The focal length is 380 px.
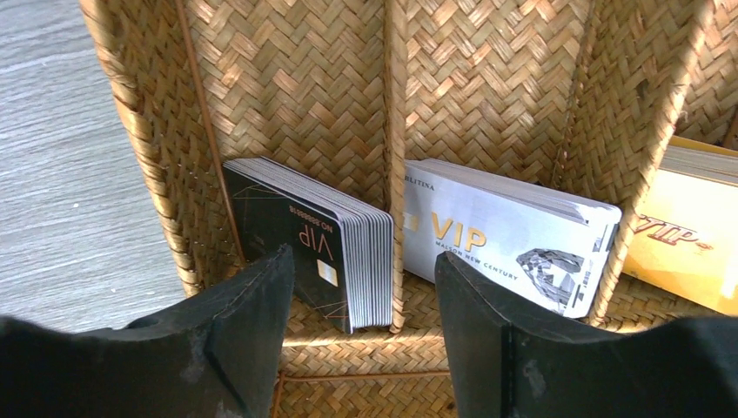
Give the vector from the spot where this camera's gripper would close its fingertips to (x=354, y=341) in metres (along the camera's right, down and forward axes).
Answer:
(-0.004, 0.039, 0.010)

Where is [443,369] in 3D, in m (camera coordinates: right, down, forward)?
(0.050, 0.110, 0.258)

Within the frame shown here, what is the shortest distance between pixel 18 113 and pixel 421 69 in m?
0.185

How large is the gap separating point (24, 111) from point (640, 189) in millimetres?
260

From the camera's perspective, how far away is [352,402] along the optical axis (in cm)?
24.2

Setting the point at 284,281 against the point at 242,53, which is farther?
the point at 242,53

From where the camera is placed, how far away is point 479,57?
0.166 m

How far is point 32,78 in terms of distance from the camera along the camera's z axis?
164 mm

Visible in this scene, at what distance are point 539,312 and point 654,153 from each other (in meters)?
0.084

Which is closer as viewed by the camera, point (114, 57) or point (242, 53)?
point (114, 57)

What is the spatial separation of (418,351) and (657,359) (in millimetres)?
226

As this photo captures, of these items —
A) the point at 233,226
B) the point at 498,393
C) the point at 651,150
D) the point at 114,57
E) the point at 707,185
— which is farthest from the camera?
the point at 233,226

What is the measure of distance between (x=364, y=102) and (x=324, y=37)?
32 mm

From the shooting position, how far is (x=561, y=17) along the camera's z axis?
15.9cm

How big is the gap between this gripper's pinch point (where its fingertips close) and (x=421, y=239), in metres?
0.039

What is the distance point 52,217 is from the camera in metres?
0.199

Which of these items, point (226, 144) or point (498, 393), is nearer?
point (498, 393)

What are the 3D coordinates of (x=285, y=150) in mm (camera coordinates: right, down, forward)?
(-42, -29, 182)

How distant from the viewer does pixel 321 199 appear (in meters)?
0.141

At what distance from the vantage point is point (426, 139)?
182 mm

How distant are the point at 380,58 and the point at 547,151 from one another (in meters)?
0.095

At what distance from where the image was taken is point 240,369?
89mm

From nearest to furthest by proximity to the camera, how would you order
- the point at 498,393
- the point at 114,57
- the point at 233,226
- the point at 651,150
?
1. the point at 498,393
2. the point at 114,57
3. the point at 651,150
4. the point at 233,226

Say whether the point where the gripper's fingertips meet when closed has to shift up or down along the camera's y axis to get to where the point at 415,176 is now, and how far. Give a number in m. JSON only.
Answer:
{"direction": "up", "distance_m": 0.032}

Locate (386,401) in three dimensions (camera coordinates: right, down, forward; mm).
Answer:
(10, 123, 241)

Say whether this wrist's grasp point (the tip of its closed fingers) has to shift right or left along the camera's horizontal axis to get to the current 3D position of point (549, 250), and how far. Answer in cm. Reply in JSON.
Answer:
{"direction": "right", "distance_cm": 7.0}

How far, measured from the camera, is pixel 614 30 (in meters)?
0.146
